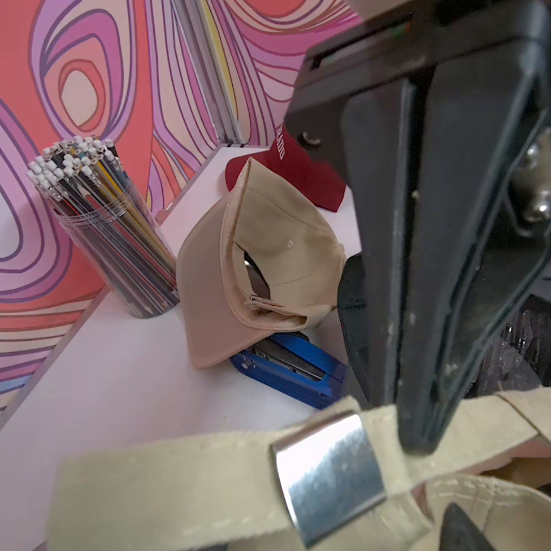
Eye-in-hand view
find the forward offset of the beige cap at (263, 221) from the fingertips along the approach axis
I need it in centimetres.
about 38.7 cm
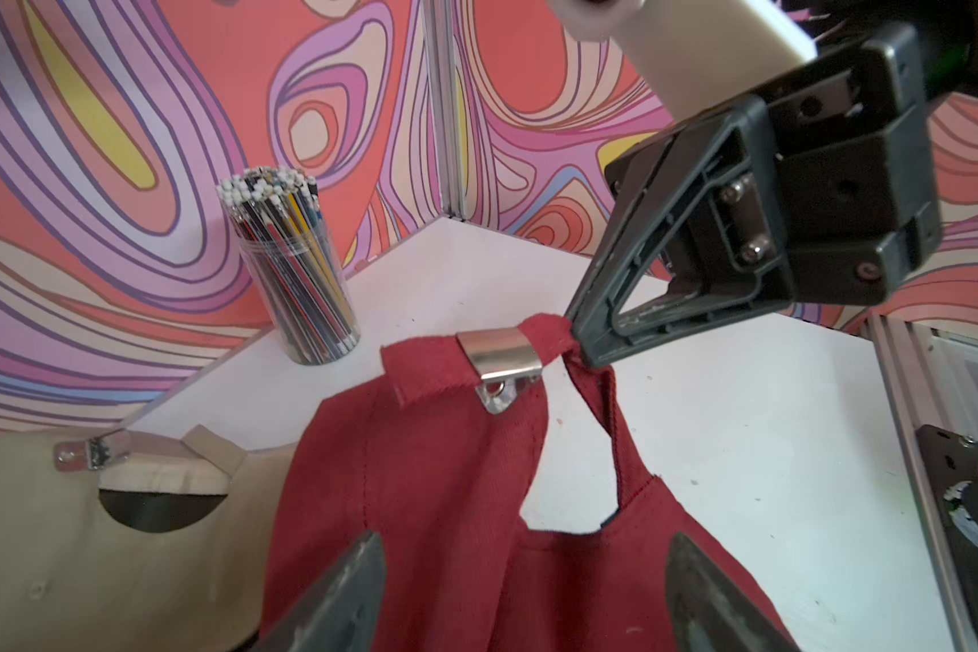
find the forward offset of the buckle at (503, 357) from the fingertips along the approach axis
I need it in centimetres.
about 2.4 cm
